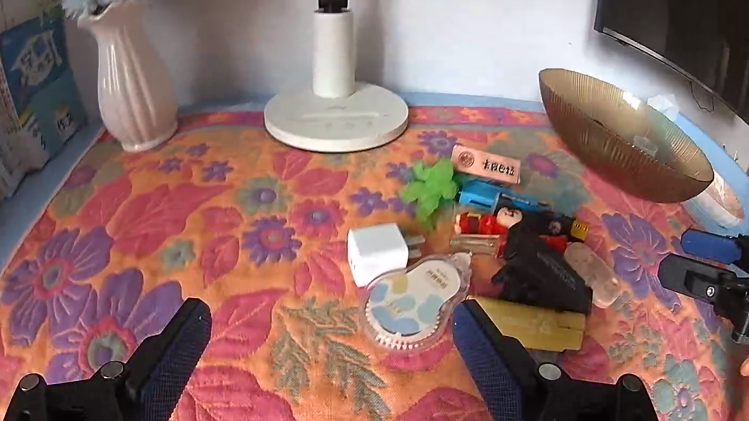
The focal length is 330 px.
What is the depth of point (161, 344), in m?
0.076
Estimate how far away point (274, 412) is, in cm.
13.2
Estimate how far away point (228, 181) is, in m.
0.270
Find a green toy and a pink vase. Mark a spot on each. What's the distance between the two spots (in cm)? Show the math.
Green toy: at (434, 184), depth ≈ 22.0 cm
Pink vase: at (137, 99), depth ≈ 28.1 cm
Difference in the image plane ≈ 28.5 cm
Depth difference = 28.1 − 22.0 = 6.1 cm
Total distance = √(difference in the image plane² + depth difference²) = √(28.5² + 6.1²) = 29.1 cm
